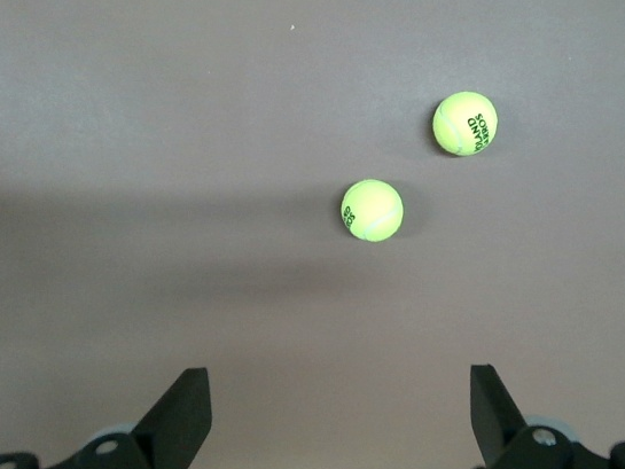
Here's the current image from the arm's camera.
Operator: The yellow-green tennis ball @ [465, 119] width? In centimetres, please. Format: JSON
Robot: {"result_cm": 6.6}
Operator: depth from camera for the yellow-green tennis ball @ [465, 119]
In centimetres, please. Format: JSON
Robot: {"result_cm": 45.1}
